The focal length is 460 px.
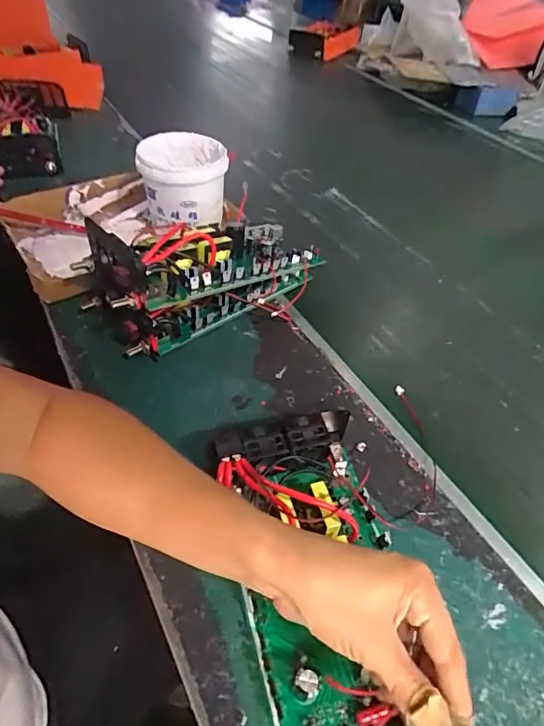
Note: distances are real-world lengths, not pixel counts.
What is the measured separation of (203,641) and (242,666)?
0.034 meters

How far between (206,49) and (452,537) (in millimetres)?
1996

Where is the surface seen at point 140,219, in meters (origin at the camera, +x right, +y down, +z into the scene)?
(-0.206, -0.226, 0.743)

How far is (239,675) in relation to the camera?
331 millimetres

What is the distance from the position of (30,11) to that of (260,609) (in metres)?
1.418

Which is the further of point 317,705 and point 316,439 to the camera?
point 316,439

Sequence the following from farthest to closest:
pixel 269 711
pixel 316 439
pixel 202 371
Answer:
pixel 202 371 > pixel 316 439 > pixel 269 711

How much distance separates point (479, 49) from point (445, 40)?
0.114 m

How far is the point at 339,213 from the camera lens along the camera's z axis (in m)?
0.834

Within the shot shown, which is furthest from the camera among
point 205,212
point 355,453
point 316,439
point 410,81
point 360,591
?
point 410,81

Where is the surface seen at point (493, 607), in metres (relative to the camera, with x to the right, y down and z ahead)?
(0.180, 0.199, 0.369)

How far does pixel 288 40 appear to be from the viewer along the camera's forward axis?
5.188 feet

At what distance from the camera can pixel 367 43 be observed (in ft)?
5.196

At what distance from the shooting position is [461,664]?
0.250m

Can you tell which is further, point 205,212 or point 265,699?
point 205,212

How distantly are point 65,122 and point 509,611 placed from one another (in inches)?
44.12

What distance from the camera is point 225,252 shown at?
0.551 meters

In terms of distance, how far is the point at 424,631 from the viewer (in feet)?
0.838

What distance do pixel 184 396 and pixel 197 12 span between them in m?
2.258

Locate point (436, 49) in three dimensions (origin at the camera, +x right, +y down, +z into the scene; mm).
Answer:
(472, -897, 1341)

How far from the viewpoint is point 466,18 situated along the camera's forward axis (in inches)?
51.69

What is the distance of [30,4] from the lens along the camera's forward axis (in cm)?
114.4

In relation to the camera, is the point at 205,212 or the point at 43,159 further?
the point at 43,159
